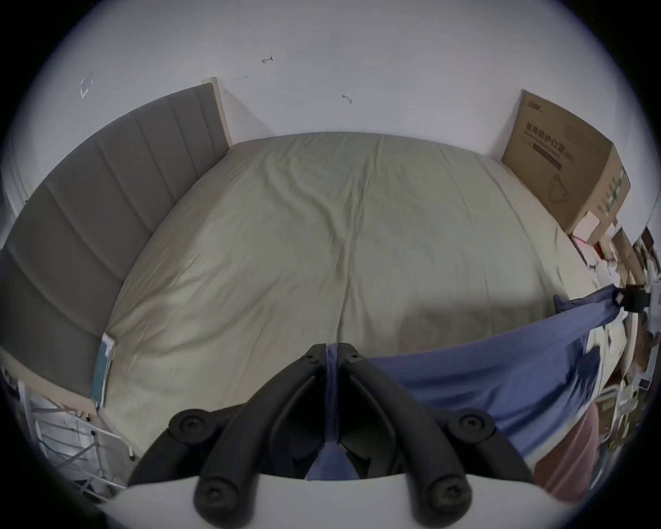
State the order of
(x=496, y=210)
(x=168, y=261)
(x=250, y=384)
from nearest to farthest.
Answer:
1. (x=250, y=384)
2. (x=168, y=261)
3. (x=496, y=210)

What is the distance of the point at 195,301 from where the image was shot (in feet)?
0.922

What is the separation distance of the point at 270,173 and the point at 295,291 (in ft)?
1.345

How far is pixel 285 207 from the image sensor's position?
41.6cm

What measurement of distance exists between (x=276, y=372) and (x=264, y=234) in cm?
25.3

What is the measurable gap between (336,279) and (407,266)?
12.2cm

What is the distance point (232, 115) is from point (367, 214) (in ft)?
2.885

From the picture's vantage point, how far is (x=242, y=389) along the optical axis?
20.4 centimetres

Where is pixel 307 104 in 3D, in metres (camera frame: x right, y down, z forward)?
(-0.105, -0.720, 0.678)

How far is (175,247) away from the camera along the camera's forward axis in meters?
0.362

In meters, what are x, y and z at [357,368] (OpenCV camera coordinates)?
(0.012, 0.047, 0.080)

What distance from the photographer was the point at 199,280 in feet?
1.006

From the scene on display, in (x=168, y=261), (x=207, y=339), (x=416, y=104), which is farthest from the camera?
(x=416, y=104)

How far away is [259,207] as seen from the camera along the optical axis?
1.385 ft

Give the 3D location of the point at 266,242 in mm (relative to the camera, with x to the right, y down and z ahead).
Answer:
(-121, -42, 354)

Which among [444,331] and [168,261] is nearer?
[444,331]

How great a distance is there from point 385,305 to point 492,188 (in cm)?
63.5

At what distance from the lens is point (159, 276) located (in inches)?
12.42

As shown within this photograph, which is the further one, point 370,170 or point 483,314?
point 370,170

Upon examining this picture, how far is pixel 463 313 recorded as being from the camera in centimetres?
25.8

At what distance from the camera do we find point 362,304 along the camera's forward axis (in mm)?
277

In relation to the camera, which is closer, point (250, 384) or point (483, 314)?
point (250, 384)

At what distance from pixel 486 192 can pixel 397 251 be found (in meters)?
0.467
